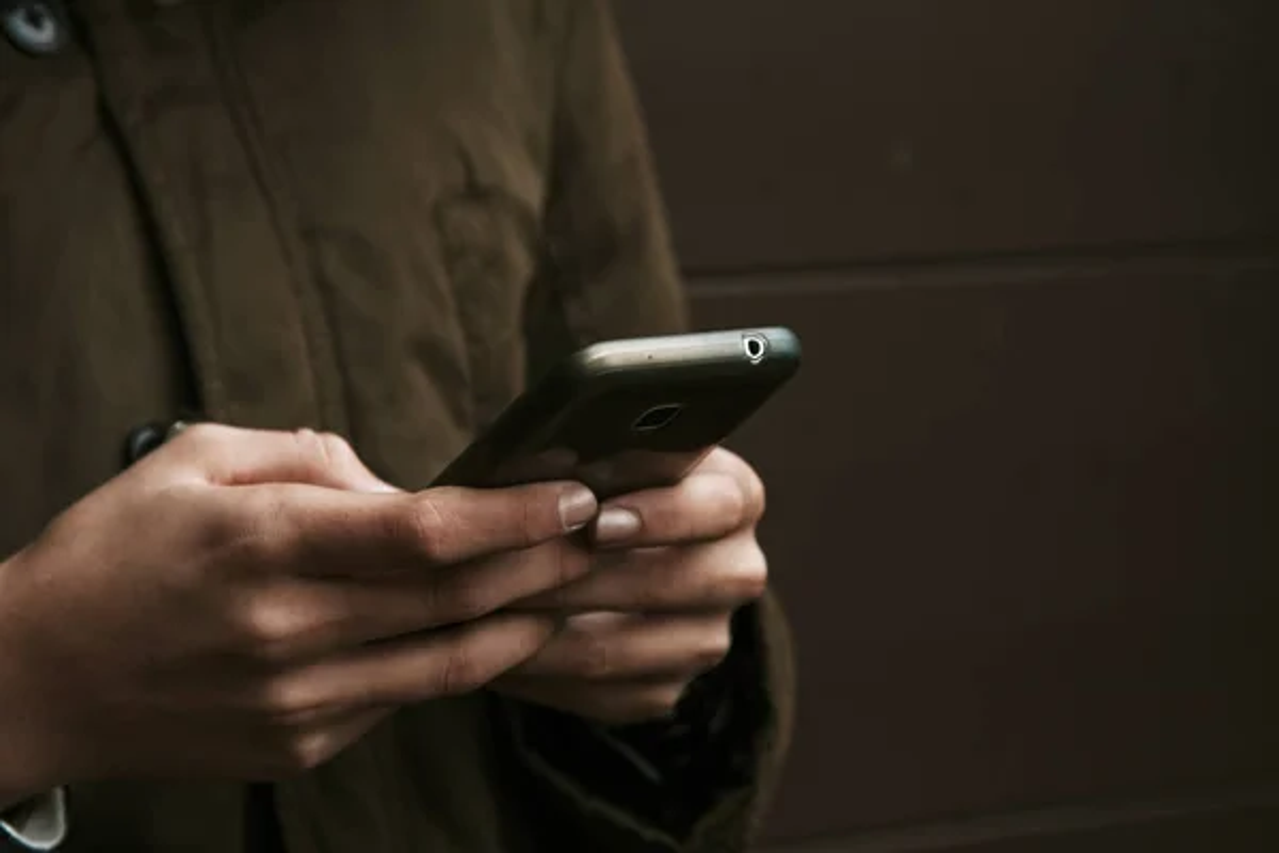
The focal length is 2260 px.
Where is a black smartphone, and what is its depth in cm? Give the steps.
Pixel: (632, 410)
Endpoints: (435, 483), (798, 355)
Apparent size = √((798 − 435)² + (483 − 355)²) = 385 px
Actual size ≈ 10.6 cm
Distance from the camera = focal length × actual size / apparent size = 2260 × 10.6 / 385 = 62.2 cm
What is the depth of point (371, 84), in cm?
82.0
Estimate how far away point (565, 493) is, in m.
0.645
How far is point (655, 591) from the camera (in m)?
0.740
